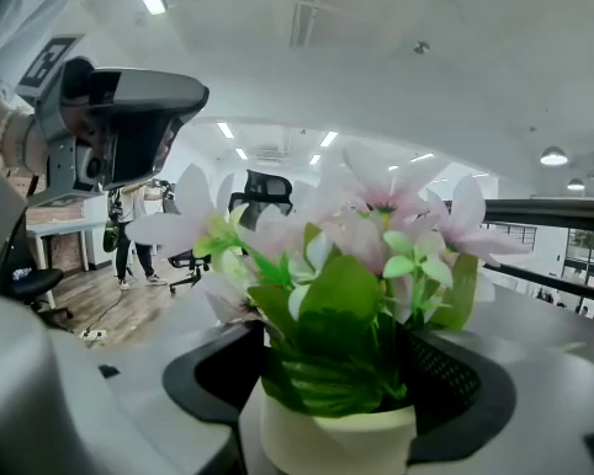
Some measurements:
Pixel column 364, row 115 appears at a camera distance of 2.32 m.
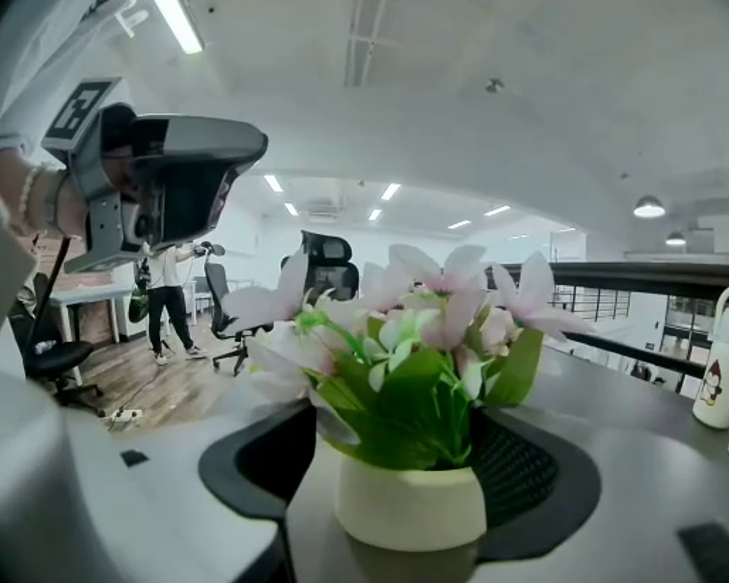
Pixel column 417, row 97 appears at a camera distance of 2.21 m.
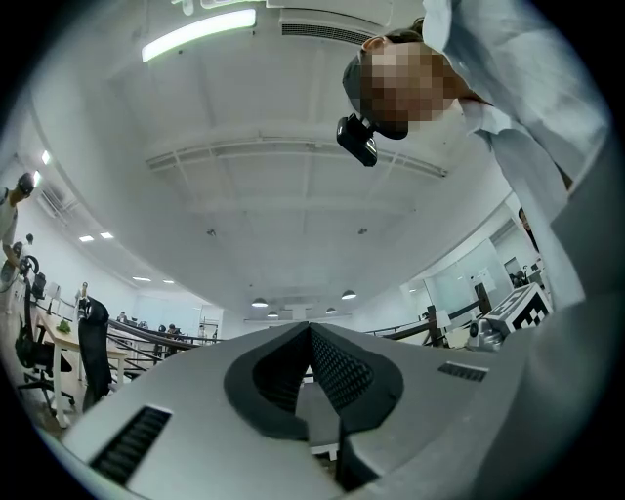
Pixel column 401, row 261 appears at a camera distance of 4.03 m.
